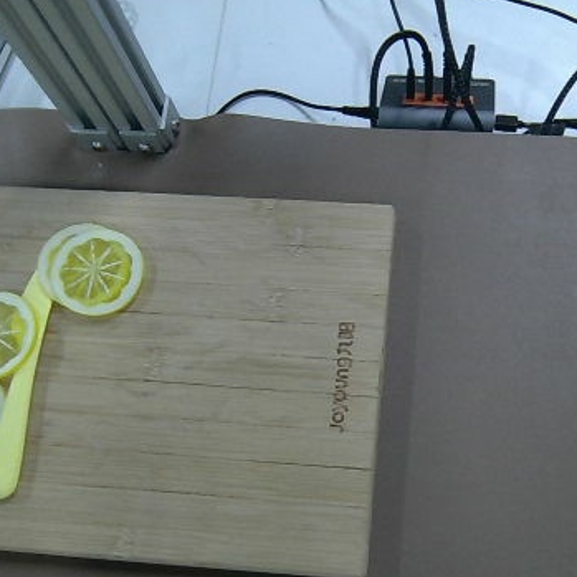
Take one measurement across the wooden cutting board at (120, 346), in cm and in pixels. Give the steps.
Real size ≈ 23.8 cm
Edges: (104, 558), (132, 194)
Size in the image = √((132 - 104)² + (558 - 194)²) = 365 px
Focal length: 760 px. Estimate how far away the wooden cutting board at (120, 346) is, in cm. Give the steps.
Distance from the camera = focal length · real size / size in the image = 760 · 23.8 / 365 = 49.6 cm
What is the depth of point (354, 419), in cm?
46.3
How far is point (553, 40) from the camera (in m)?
0.67
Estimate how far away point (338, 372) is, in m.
0.47
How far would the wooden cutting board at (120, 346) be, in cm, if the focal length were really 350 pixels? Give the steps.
Distance from the camera = focal length · real size / size in the image = 350 · 23.8 / 365 = 22.8 cm
